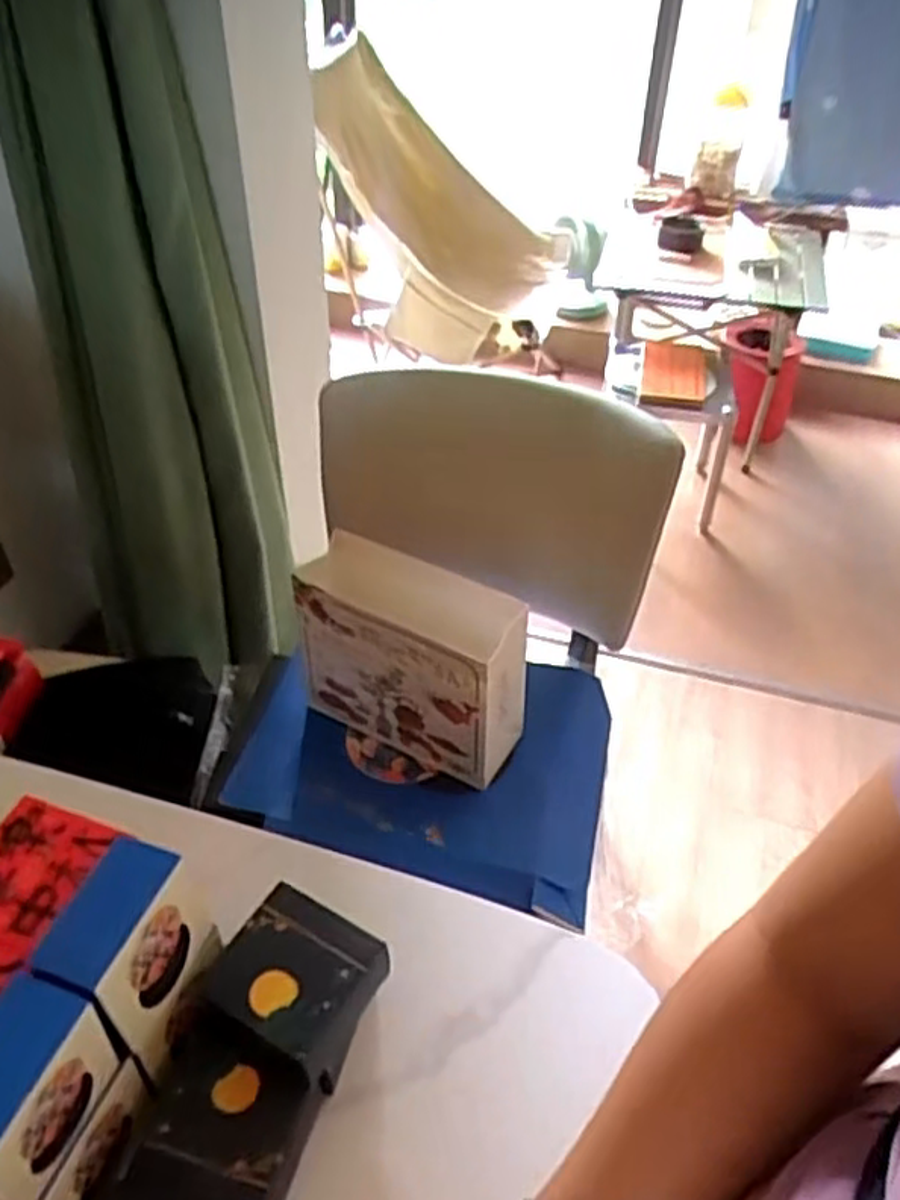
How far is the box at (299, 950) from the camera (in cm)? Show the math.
Endpoints: (221, 950), (355, 1031)
True span ≈ 10.1 cm
Span in the image = √((355 - 221)² + (1031 - 950)²) = 157 px
Focal length ≈ 920 px
Depth = focal length × true span / span in the image = 920 × 10.1 / 157 = 59.2 cm
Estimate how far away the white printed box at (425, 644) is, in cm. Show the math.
Endpoints: (296, 607), (525, 698)
True span ≈ 30.1 cm
Span in the image = √((525 - 296)² + (698 - 607)²) = 246 px
Depth = focal length × true span / span in the image = 920 × 30.1 / 246 = 112.6 cm
